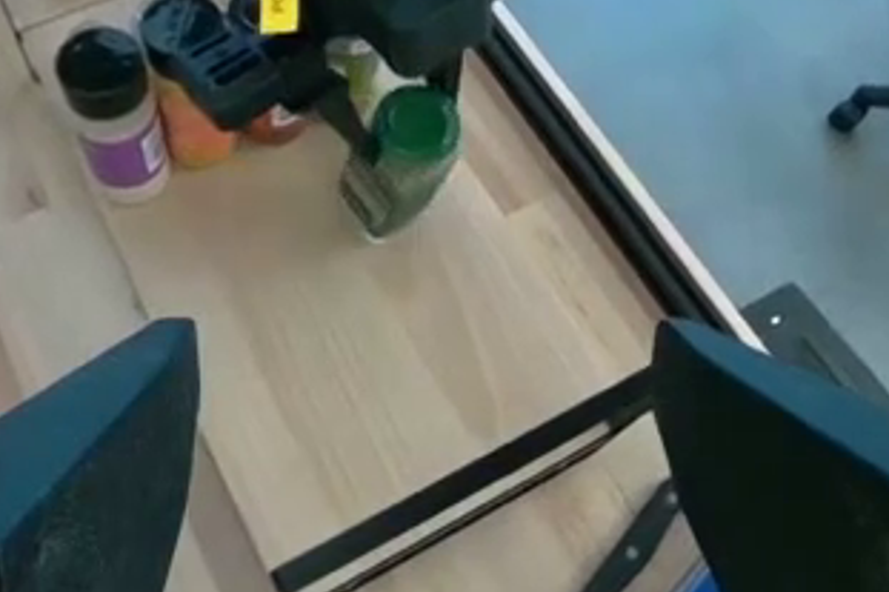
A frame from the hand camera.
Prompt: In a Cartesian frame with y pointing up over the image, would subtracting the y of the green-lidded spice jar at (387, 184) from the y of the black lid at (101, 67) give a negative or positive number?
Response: Positive

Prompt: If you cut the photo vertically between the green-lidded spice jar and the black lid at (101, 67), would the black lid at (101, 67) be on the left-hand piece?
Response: Yes

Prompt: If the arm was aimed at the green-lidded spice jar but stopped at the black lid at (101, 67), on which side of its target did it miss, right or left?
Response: Left

